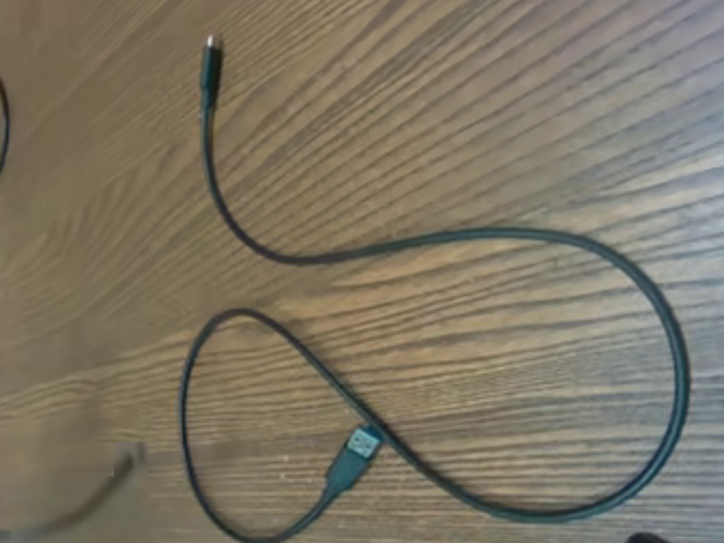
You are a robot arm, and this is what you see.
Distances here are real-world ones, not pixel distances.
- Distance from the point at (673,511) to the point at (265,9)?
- About 310 mm
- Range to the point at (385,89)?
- About 335 mm
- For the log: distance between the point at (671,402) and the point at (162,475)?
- About 323 mm
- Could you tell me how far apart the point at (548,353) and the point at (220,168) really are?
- About 222 mm
